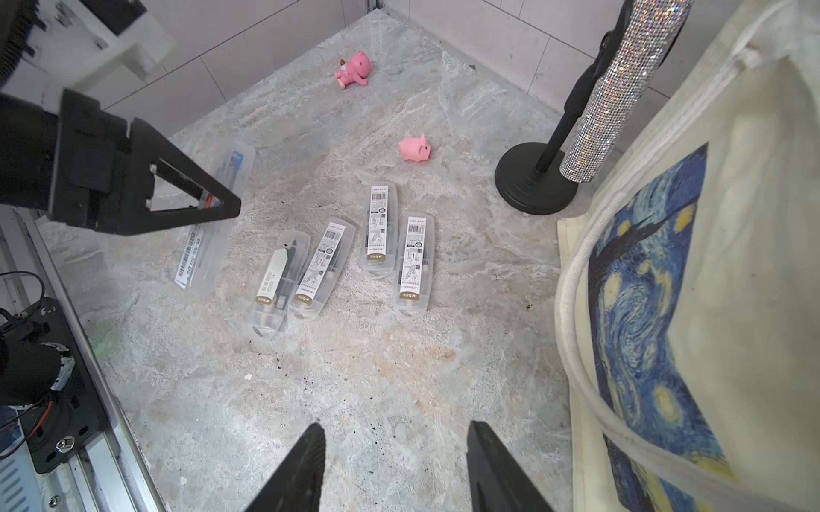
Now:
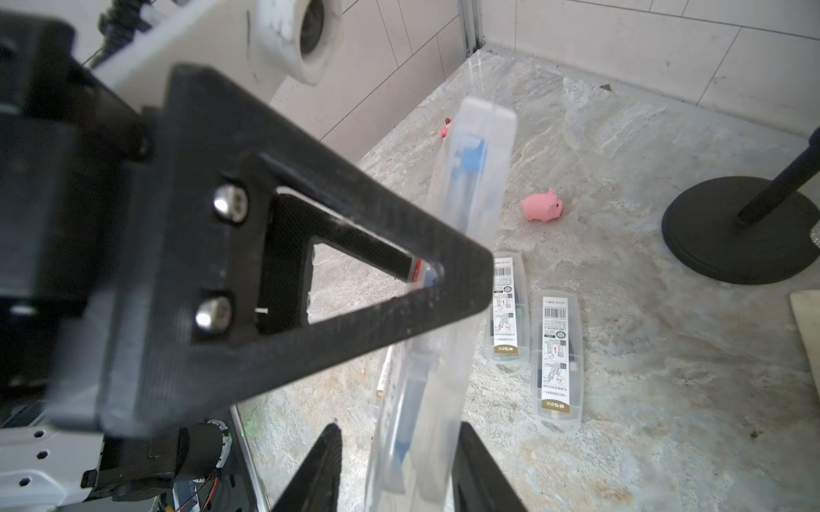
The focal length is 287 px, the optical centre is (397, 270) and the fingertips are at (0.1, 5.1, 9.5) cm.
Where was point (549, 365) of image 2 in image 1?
[407, 267]
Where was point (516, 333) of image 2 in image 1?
[385, 244]
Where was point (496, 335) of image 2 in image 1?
[369, 246]
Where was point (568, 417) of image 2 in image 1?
[418, 303]
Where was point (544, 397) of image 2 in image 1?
[401, 291]
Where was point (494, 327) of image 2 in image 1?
[369, 239]
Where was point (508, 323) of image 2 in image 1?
[380, 237]
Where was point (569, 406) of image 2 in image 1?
[419, 295]
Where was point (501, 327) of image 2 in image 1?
[374, 240]
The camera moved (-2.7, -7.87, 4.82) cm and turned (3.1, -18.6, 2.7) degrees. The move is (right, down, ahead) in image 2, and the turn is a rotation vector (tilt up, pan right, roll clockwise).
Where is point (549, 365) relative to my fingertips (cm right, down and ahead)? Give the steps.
Same point in image 1: (407, 267)
Lens distortion: small, but non-square pixels can throw off triangulation
Depth by eye ~ 30.1 cm
Right of the camera ~ 16.0 cm
Down from the camera ~ 9.2 cm
Offset = (right, down, depth) - fingertips = (16.0, 9.2, 30.1) - (0.1, 5.1, 9.5) = (15.9, 4.1, 20.6) cm
Between the fingers? no
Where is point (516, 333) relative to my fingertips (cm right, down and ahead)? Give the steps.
Same point in image 1: (385, 244)
Lens distortion: small, but non-square pixels can throw off triangulation
Depth by eye ~ 32.4 cm
Right of the camera ~ 13.4 cm
Down from the camera ~ 6.6 cm
Offset = (right, down, depth) - fingertips = (13.4, 6.6, 32.4) - (0.1, 5.1, 9.5) = (13.3, 1.5, 22.9) cm
Between the fingers? no
